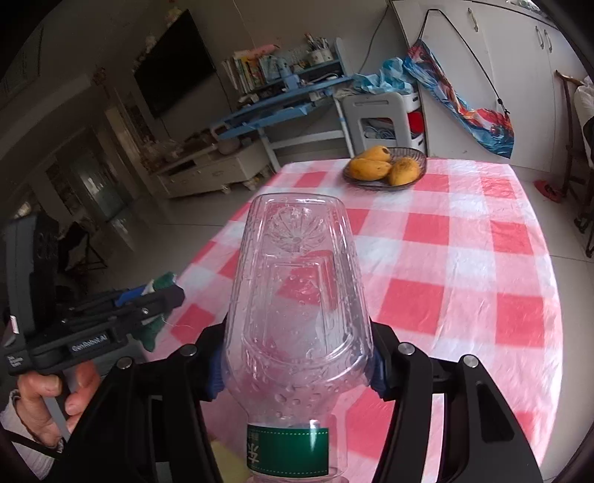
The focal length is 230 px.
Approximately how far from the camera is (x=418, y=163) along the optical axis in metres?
0.300

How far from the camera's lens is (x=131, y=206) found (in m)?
3.421

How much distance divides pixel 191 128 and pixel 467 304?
8.051ft

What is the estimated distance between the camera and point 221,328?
9.1cm

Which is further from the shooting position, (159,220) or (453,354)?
(159,220)

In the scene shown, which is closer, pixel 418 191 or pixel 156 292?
pixel 156 292

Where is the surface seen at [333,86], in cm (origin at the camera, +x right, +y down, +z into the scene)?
(17.7, -80.3, 90.7)

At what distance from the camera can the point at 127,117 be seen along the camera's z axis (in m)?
2.253

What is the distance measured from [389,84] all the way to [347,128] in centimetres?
37.5

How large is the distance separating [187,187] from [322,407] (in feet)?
7.555

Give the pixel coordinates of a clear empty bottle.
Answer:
(297, 297)

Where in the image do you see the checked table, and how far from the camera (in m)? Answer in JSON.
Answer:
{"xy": [464, 260], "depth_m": 0.190}

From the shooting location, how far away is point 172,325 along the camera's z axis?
26.0 centimetres

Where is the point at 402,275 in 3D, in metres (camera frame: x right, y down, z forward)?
(0.105, 0.026, 0.210)

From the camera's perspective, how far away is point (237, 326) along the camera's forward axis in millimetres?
87

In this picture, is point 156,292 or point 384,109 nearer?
point 156,292

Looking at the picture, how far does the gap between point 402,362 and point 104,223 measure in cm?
478.4

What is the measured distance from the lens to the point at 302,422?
0.205 feet

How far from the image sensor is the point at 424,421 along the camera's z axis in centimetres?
4.1
